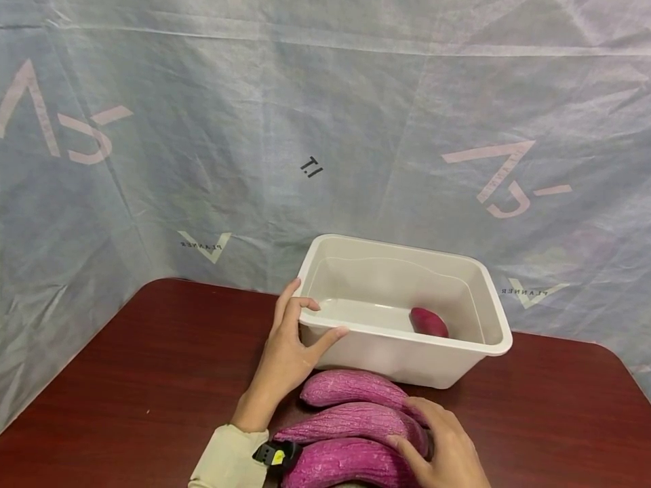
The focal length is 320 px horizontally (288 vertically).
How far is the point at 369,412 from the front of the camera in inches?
17.53

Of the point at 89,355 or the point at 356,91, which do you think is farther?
the point at 89,355

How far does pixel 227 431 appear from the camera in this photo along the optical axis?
1.154 feet

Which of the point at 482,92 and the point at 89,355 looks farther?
the point at 89,355

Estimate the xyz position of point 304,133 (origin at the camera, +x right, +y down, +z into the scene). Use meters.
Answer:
(-0.029, -0.178, 0.472)

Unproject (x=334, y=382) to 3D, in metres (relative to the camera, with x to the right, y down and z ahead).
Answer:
(0.014, 0.230, 0.481)

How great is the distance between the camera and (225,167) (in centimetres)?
49.7

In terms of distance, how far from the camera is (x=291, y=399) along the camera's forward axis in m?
0.51

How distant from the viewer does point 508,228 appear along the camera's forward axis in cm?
50.7

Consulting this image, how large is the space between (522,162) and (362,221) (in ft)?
0.87

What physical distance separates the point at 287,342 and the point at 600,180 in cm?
48.9

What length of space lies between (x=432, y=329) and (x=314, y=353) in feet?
0.97

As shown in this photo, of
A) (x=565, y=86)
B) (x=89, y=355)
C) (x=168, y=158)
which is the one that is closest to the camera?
(x=565, y=86)

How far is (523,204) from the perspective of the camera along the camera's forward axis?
0.46 meters

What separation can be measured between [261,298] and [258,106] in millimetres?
422

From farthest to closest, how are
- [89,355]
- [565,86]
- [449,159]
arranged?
1. [89,355]
2. [449,159]
3. [565,86]

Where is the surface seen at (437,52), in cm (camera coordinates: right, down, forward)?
(12.2, -23.0, 33.7)

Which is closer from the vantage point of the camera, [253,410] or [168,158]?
[253,410]

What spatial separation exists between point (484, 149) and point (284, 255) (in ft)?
1.32

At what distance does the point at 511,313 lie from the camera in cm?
62.3

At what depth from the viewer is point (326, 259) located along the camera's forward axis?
623 mm

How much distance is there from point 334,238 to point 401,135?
239 mm

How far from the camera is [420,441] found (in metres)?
0.42
